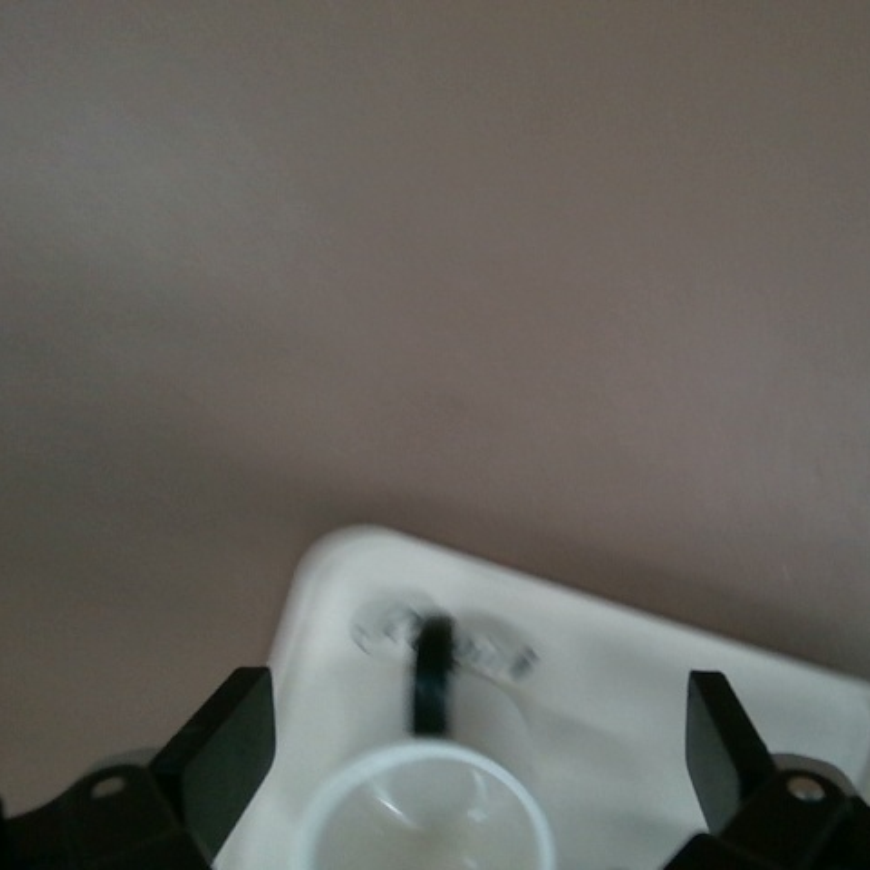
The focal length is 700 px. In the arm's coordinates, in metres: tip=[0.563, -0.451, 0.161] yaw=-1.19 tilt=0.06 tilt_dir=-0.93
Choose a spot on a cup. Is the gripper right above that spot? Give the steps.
Cup: pixel (396, 829)
Where the gripper would land: (480, 549)
Gap right in the image ≈ -0.037 m
Gap up in the image ≈ -0.107 m
Image right, in the arm's axes = (cos(yaw), sin(yaw)) = (cos(-1.19), sin(-1.19)) = (0.372, -0.928)
Image up, in the arm's axes = (-sin(yaw), cos(yaw)) = (0.928, 0.372)
Move = gap right × image right + gap up × image up = -0.037 × (0.372, -0.928) + (-0.107) × (0.928, 0.372) = (-0.113, -0.005) m
New position = tip + move = (0.563, -0.451) + (-0.113, -0.005) = (0.450, -0.456) m
Distance to move = √((-0.113)² + (-0.005)²) = 0.113 m
Lined up (within 0.02 m)? 0.113 ≥ 0.02, so no
